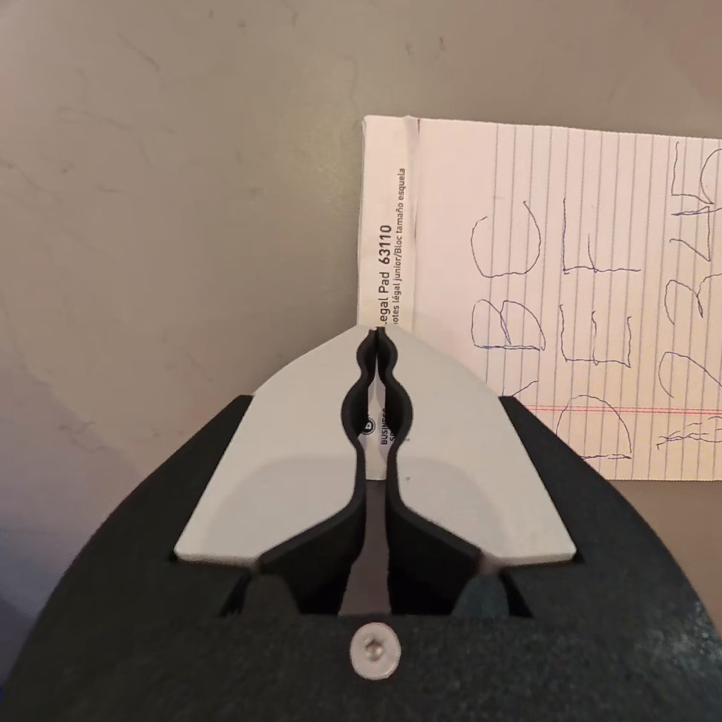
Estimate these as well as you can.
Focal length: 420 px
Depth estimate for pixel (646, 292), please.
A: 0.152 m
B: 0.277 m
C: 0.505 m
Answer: A
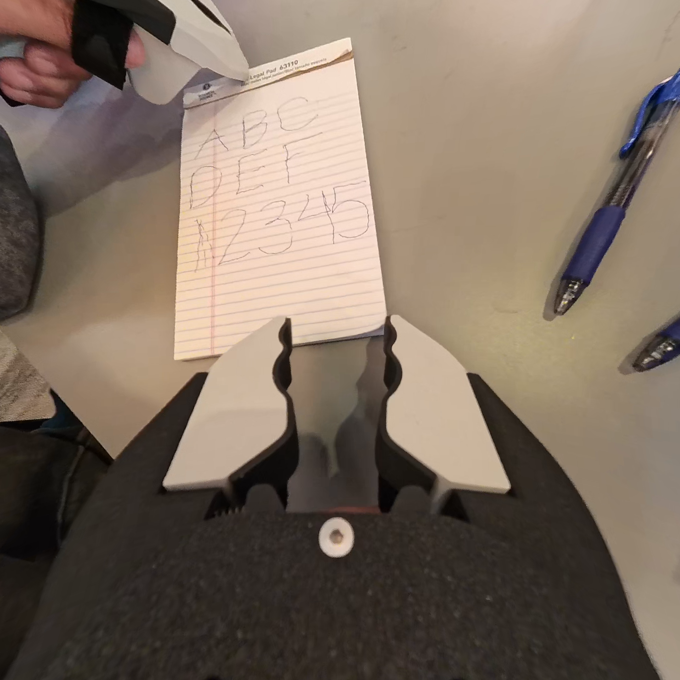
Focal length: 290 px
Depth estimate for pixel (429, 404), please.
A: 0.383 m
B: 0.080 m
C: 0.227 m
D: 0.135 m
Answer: B
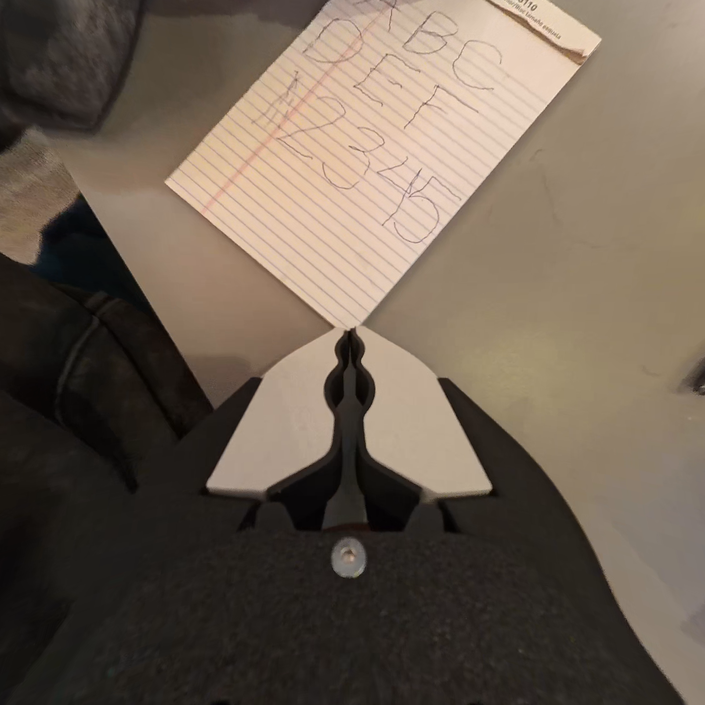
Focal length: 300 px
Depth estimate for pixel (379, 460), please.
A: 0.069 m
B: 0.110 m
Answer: A
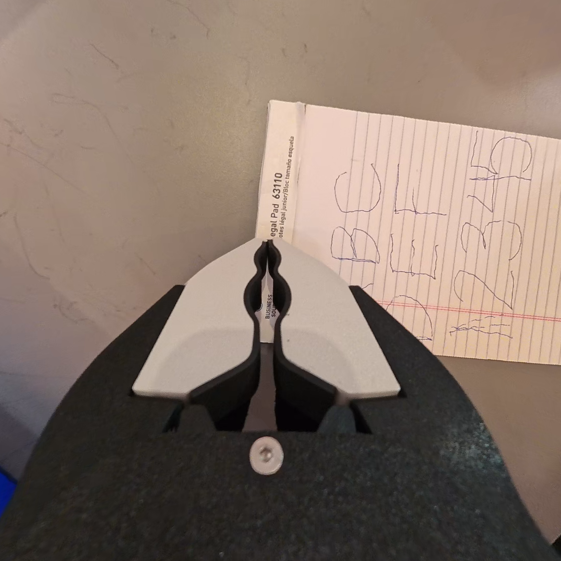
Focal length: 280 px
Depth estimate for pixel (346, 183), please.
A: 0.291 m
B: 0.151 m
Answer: B
